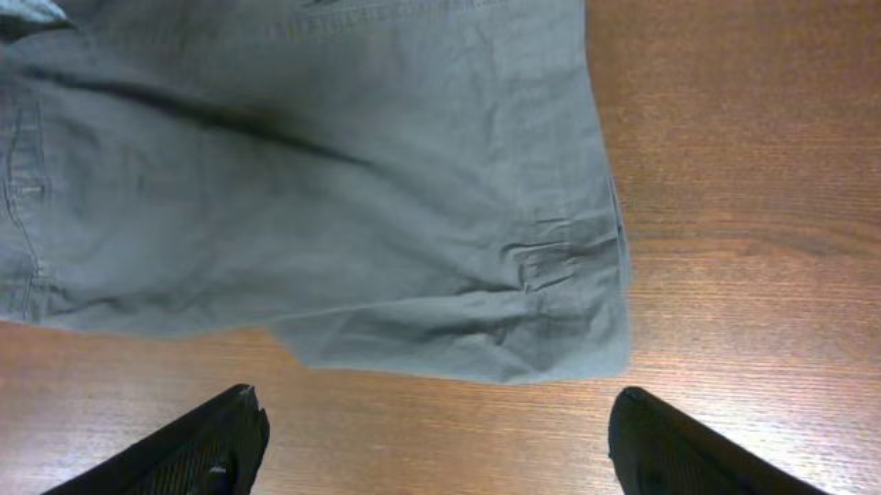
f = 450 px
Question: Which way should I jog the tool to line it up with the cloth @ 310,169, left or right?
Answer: Left

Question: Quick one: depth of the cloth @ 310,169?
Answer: About 12.3 inches

